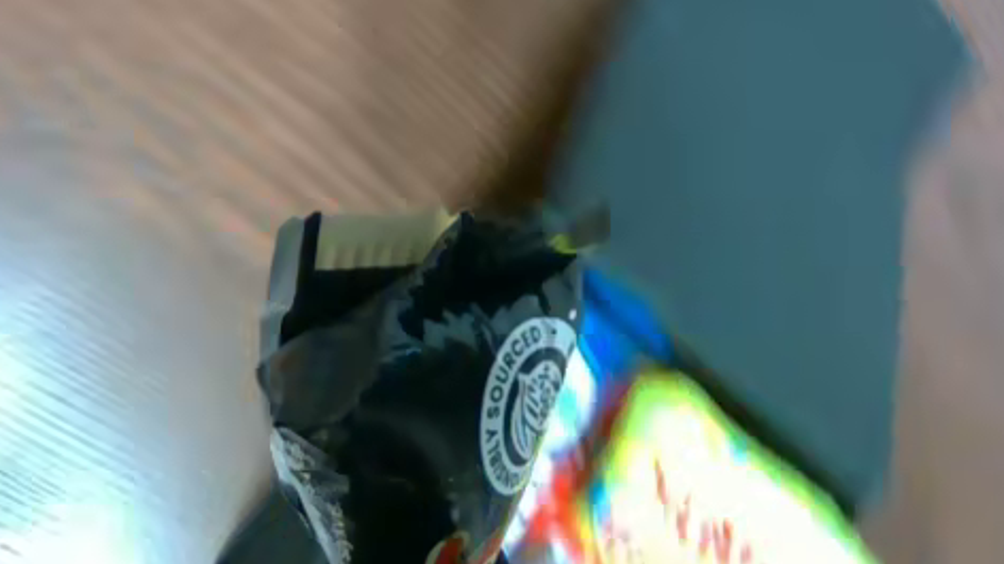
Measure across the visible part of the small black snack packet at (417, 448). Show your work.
Physical size ≈ 2.6 cm
Edge pixels: (273, 436), (532, 459)
Size in the image = √((532 - 273)² + (459 - 436)²) = 260 px
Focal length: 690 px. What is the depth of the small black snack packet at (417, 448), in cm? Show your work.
Depth = focal length · physical size / size in the image = 690 · 2.6 / 260 = 6.9 cm
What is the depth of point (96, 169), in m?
0.247
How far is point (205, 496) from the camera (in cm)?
28.2
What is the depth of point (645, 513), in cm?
24.8
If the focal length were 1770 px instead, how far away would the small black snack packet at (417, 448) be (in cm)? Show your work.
Depth = focal length · physical size / size in the image = 1770 · 2.6 / 260 = 17.7 cm
